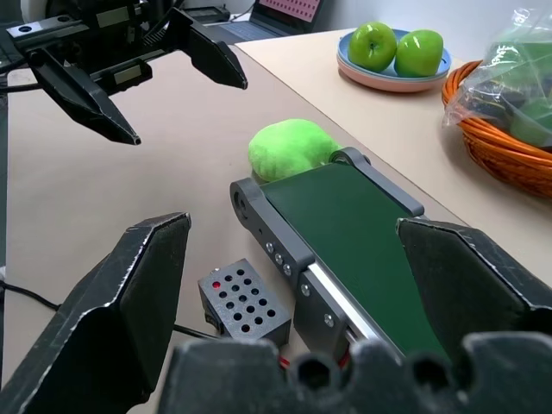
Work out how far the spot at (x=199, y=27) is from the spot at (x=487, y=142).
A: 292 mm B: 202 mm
A
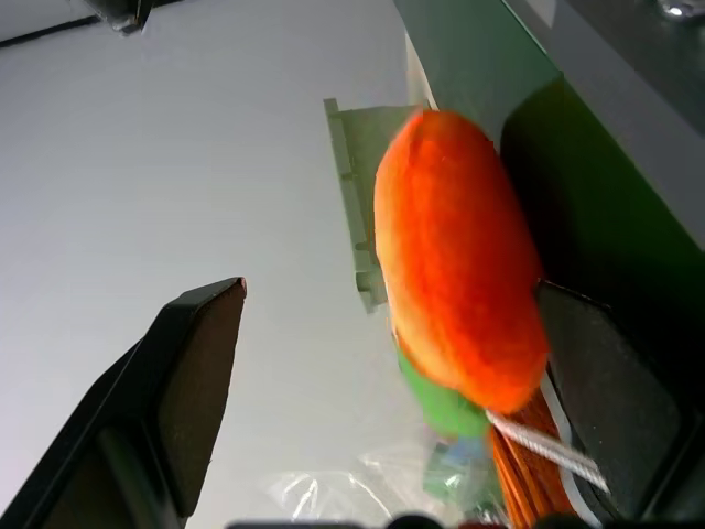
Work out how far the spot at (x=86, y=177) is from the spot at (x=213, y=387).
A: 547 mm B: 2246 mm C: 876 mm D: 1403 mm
C
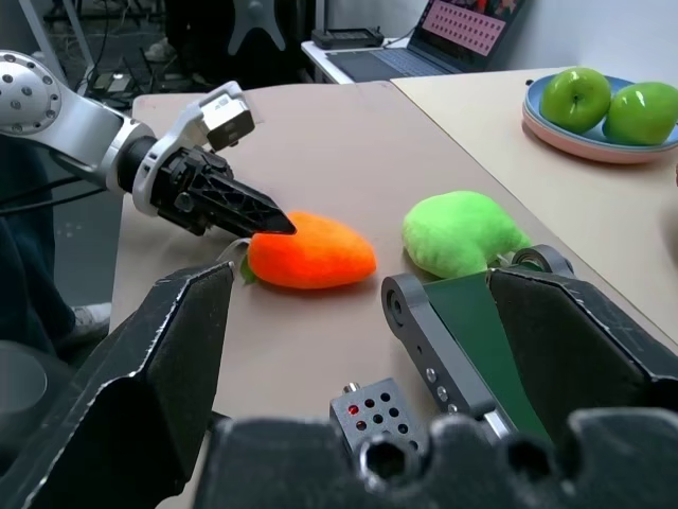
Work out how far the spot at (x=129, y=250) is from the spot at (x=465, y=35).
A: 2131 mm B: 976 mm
B
